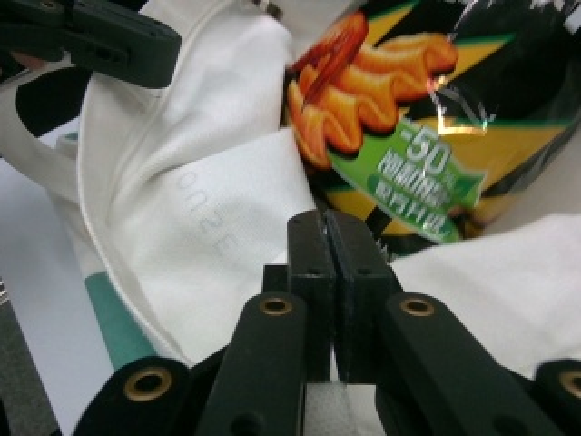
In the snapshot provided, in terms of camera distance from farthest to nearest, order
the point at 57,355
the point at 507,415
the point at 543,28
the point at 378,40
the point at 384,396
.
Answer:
the point at 57,355, the point at 378,40, the point at 543,28, the point at 384,396, the point at 507,415

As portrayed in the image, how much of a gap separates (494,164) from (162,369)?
13.6cm

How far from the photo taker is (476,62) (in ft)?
0.477

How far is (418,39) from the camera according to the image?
154mm

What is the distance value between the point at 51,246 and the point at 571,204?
298mm

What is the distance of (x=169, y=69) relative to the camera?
0.168 meters

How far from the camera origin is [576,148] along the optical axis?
0.684ft

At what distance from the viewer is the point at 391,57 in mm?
158

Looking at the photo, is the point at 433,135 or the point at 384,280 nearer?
the point at 384,280

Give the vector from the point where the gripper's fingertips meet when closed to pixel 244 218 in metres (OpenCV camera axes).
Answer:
(-0.027, -0.006, 0.042)

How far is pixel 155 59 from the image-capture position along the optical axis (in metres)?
0.162

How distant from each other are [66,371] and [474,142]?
21.1 cm

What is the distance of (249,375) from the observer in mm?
54

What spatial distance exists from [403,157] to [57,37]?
13.9 centimetres

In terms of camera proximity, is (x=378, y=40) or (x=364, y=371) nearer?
(x=364, y=371)

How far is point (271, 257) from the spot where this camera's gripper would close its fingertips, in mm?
42

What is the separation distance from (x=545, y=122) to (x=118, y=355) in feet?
0.680

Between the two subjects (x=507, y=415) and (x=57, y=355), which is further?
(x=57, y=355)

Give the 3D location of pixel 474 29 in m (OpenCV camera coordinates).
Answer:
(0.069, -0.070, 0.147)

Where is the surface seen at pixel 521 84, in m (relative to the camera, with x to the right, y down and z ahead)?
(0.083, -0.048, 0.141)

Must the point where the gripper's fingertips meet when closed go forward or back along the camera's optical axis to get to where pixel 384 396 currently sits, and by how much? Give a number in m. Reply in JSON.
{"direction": "back", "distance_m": 0.040}

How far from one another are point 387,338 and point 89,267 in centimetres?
20.8

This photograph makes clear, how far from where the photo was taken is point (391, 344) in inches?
2.57

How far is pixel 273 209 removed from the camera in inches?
6.19

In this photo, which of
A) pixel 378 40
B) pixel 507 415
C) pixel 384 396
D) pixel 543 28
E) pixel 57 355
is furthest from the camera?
pixel 57 355

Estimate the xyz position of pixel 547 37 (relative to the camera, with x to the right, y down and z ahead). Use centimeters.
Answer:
(9.1, -6.4, 13.9)

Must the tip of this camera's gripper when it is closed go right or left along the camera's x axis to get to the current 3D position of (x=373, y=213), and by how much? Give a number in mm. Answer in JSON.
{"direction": "right", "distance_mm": 24}
